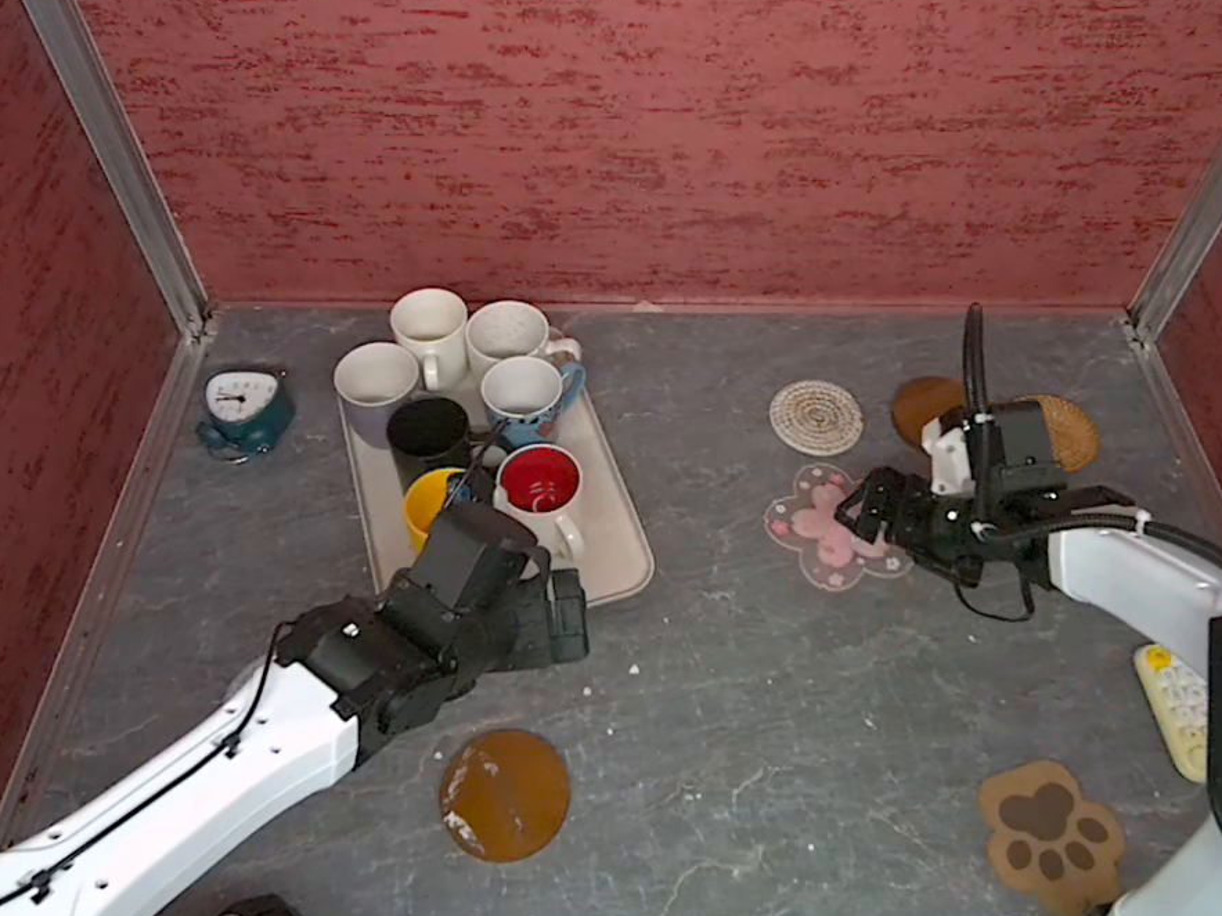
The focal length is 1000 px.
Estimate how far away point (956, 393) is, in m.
1.156
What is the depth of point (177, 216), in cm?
117.2
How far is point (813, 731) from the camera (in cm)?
91.1
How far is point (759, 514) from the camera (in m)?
1.052
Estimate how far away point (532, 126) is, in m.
1.063
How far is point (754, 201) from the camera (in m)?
1.138
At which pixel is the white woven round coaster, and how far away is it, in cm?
(818, 419), 112.9 cm
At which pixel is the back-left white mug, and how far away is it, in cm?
(372, 377), 107.8 cm
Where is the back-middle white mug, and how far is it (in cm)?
(432, 323), 112.4 cm
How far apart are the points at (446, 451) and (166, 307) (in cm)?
49.2
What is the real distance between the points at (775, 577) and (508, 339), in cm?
40.5
